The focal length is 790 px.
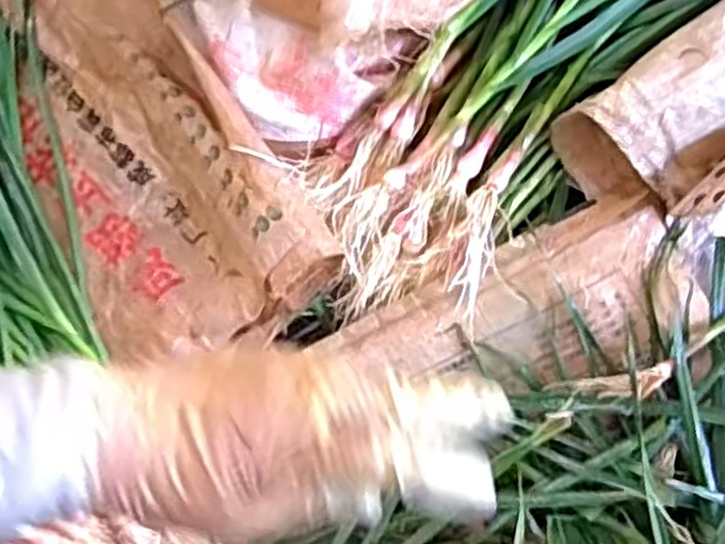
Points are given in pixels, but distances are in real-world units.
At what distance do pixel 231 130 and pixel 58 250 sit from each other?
149 millimetres

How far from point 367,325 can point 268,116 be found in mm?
160

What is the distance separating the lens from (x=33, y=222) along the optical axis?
1.920 feet

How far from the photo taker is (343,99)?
555 millimetres

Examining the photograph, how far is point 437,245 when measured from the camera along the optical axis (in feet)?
1.836

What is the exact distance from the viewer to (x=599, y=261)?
54.3 centimetres

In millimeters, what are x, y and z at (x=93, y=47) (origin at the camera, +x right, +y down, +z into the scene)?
(-191, -166, 620)

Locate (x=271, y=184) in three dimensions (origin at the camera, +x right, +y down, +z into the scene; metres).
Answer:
(-0.055, -0.058, 0.532)

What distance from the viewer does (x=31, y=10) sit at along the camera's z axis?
631mm

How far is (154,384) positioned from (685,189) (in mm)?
401

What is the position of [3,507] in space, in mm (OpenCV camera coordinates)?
(-115, 78, 288)

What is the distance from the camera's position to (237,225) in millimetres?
547

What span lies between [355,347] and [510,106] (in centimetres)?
20.2

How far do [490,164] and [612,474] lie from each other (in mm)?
229

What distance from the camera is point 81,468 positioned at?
0.982 ft

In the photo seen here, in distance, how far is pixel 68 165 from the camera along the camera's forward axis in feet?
2.005

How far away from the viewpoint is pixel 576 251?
1.772ft
